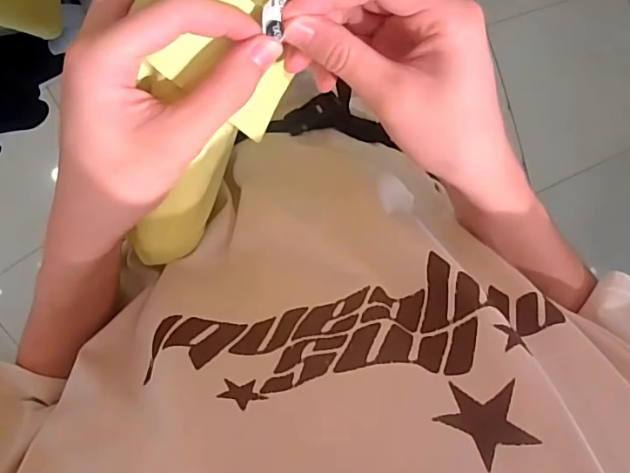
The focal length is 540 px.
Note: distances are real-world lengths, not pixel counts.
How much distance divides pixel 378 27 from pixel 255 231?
0.140 metres

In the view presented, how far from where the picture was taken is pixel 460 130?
25.2 cm

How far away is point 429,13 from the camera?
9.15 inches

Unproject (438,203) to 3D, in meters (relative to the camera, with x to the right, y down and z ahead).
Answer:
(0.084, -0.023, 0.360)

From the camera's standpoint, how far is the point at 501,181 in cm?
27.4

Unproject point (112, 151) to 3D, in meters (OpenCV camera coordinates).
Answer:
(-0.090, -0.040, 0.226)

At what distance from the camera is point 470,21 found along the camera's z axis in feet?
0.758

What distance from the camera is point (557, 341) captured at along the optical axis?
0.256m

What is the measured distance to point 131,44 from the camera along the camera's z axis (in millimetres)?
208

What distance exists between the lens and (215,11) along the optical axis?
0.732 feet

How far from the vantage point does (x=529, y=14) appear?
4.902ft

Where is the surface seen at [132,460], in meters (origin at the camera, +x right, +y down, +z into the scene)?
(-0.082, 0.097, 0.211)

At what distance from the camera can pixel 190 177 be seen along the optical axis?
283mm
